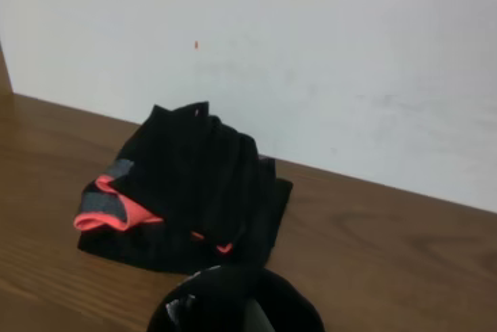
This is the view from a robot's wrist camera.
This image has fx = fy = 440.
Operator: I'd like to know the width of the garment located at x=182, y=208. [mm] Just the number.
Robot: 233
Operator: Report the point-to-point distance between the garment located at x=182, y=208 and the black fabric located at x=206, y=316. [mm] Just the number.
Robot: 412
Operator: Of the black fabric located at x=206, y=316 and the garment located at x=182, y=208, which one is farther from the camera?
Robot: garment
